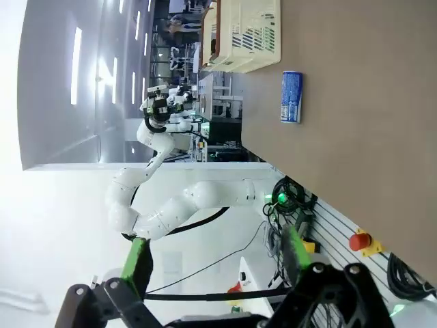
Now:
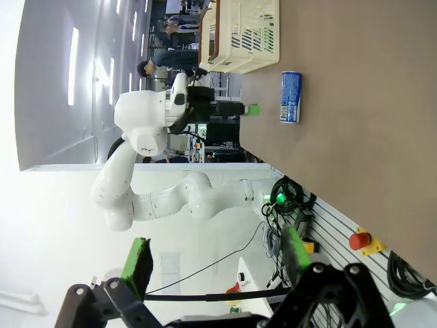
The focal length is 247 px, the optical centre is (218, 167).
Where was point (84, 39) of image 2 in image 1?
[87, 38]
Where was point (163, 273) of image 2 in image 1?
[165, 272]
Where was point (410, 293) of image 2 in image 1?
[409, 294]
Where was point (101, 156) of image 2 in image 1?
[104, 155]
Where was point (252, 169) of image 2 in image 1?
[255, 168]
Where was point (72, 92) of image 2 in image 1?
[75, 91]
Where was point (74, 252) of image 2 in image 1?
[76, 251]
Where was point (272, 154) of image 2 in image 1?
[273, 154]
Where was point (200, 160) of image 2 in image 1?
[203, 160]
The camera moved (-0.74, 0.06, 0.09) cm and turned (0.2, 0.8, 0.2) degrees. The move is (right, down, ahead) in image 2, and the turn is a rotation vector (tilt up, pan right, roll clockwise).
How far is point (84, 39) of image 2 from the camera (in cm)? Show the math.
In image 1: (87, 38)
Lens distortion: too large to triangulate
Depth ~ 292.7 cm
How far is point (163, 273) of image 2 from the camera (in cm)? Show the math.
In image 1: (165, 272)
Lens distortion: too large to triangulate
Depth ~ 202.7 cm
